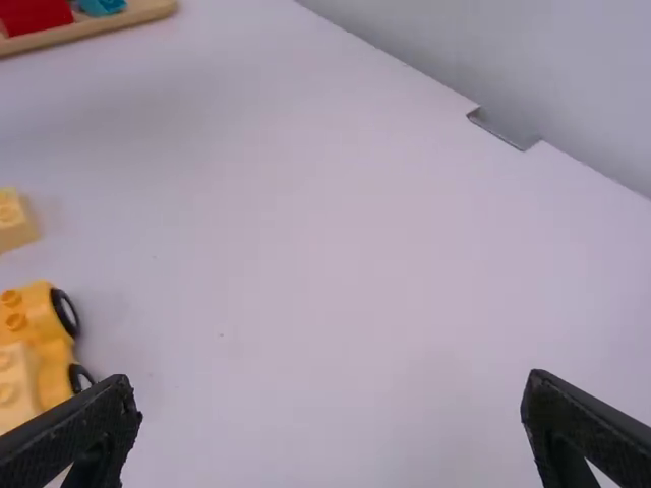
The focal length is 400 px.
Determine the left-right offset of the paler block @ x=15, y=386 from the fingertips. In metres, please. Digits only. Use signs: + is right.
-0.128

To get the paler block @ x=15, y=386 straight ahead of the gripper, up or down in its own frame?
down

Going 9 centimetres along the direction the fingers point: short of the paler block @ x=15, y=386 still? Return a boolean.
False

